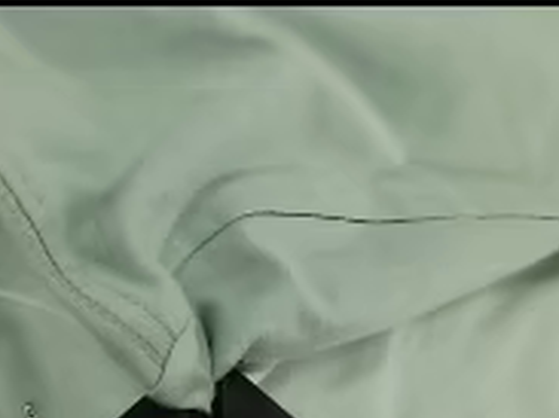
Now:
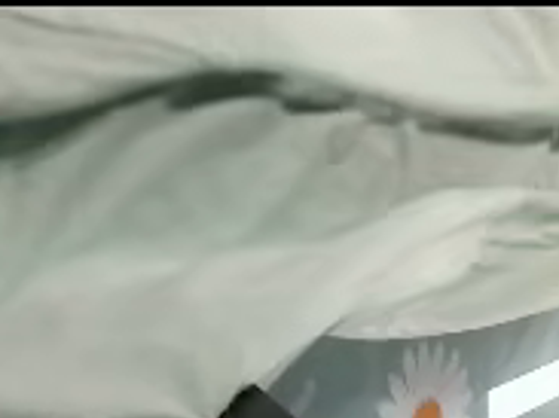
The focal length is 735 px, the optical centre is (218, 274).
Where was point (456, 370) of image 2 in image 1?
out of view
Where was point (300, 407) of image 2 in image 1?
out of view
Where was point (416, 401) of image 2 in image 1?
out of view
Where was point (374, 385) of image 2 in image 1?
out of view
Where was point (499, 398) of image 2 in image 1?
out of view
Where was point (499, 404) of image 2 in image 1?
out of view
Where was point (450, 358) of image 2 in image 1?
out of view
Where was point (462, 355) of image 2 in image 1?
out of view
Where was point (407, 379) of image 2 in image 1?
out of view
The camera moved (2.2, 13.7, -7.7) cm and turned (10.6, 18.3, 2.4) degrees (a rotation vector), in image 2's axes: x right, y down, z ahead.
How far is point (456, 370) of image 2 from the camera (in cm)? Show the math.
Same point in image 1: out of view, so can't triangulate
Depth ~ 52.4 cm
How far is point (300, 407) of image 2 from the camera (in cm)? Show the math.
Same point in image 1: out of view, so can't triangulate
Depth ~ 42.0 cm
